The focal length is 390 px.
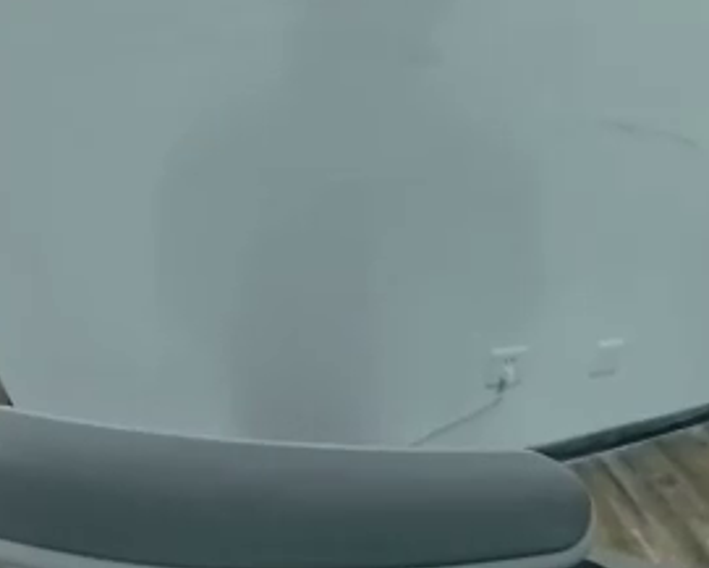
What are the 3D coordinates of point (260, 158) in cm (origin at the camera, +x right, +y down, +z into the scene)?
(-13.8, -18.0, 58.8)

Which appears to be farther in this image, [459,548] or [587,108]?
[587,108]

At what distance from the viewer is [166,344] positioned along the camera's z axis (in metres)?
0.68

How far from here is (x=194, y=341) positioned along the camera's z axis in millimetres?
686

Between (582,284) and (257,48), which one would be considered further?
(582,284)

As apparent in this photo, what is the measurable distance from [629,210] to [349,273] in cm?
55.7

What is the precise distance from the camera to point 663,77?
0.56 meters

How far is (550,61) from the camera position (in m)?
0.55

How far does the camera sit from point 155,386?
0.71m

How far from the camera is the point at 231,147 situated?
57.9 cm

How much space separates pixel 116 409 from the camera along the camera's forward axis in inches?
28.26

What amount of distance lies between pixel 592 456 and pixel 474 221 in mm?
840

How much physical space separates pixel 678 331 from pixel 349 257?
0.87 m

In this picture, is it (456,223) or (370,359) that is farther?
(370,359)

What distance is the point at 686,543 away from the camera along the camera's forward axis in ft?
2.04

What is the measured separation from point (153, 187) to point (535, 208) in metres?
0.61

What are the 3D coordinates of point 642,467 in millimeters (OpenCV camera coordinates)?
(829, 531, 870)
